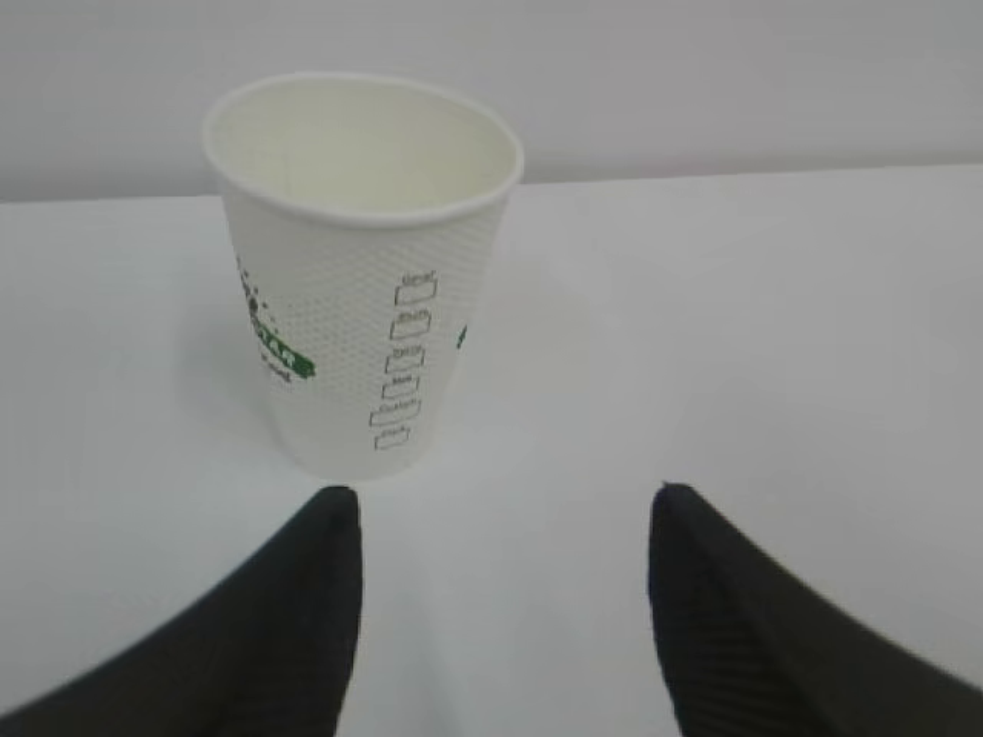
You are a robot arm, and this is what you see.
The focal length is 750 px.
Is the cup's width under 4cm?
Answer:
No
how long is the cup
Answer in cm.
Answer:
11.6cm
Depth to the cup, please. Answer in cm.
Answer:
18.7cm
